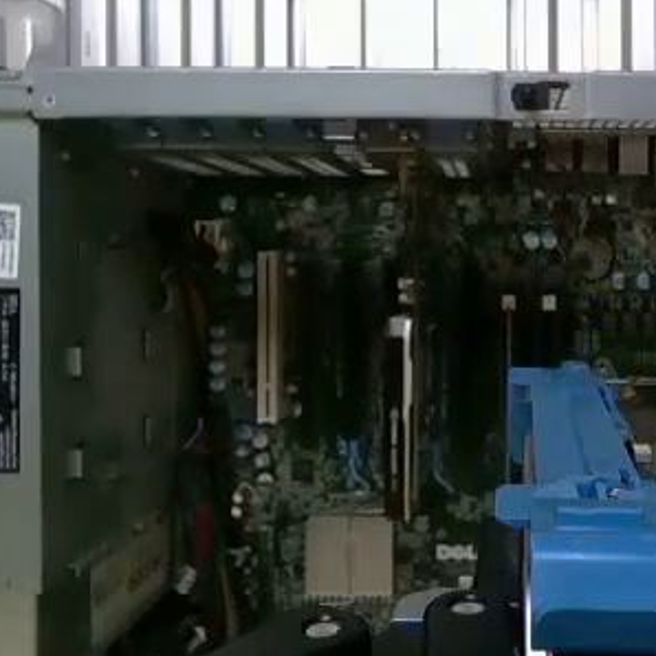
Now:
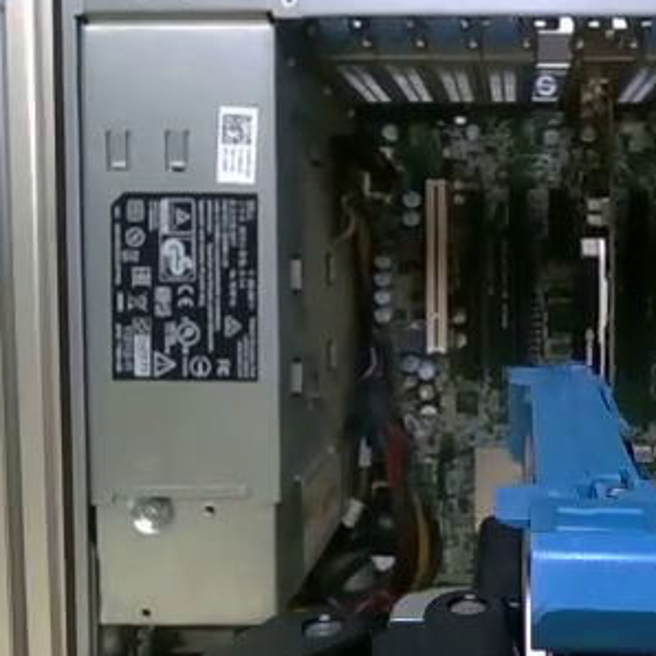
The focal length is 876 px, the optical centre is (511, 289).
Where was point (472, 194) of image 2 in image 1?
[304, 266]
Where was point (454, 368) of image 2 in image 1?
[290, 436]
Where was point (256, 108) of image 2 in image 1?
[19, 205]
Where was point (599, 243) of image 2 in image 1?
[405, 322]
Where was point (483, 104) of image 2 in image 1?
[317, 177]
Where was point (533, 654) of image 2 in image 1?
on the gripper
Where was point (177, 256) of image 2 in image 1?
out of view
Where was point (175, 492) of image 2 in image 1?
out of view
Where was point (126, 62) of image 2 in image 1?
out of view
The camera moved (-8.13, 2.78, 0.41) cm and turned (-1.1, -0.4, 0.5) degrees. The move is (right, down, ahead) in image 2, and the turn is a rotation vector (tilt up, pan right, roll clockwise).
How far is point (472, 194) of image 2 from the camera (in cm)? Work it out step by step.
Match in image 1: (304, 266)
Lens distortion: small
Corrected for the turn = (304, 266) rotated by (1.1, 0.4, -0.5) degrees = (310, 251)
Shift in x = 310 - 472 = -162 px
Pixels from centre = 310 - 511 = -201 px
Depth = (focal length · move right - pixels from centre · move ahead) / shift = (876 · (-8.13) - (-201) · 0.41) / (-162) = (-7121.88 - (-82.41)) / (-162) = -7039.47 / (-162) = 43.5 cm
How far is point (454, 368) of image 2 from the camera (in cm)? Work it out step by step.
Match in image 1: (290, 436)
Lens distortion: small
Corrected for the turn = (290, 436) rotated by (1.1, 0.4, -0.5) degrees = (298, 420)
Shift in x = 298 - 454 = -156 px
Pixels from centre = 298 - 511 = -213 px
Depth = (focal length · move right - pixels from centre · move ahead) / shift = (876 · (-8.13) - (-213) · 0.41) / (-156) = (-7121.88 - (-87.33)) / (-156) = -7034.55 / (-156) = 45.1 cm
